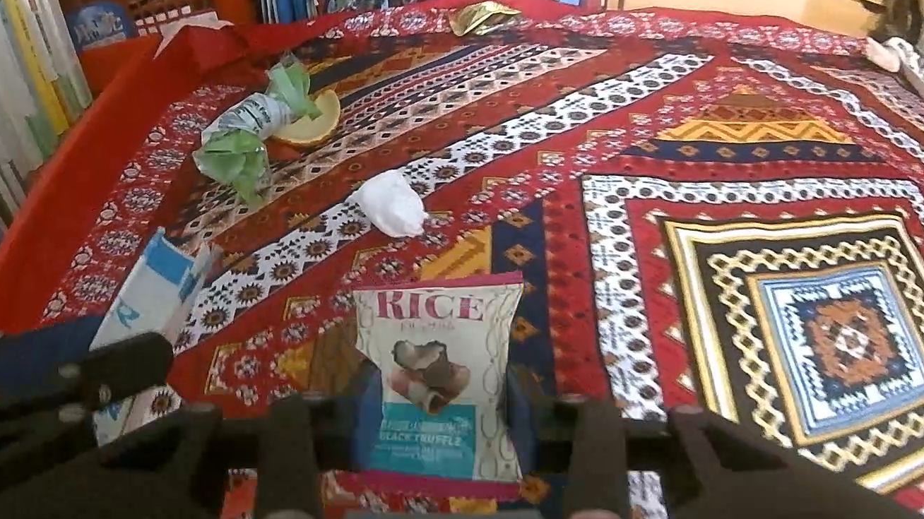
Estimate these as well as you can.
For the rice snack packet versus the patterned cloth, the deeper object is the patterned cloth.
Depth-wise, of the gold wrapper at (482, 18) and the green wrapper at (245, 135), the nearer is the green wrapper.
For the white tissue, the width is 32 mm.
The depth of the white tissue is 289 mm.
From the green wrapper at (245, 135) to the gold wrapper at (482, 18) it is 271 mm.
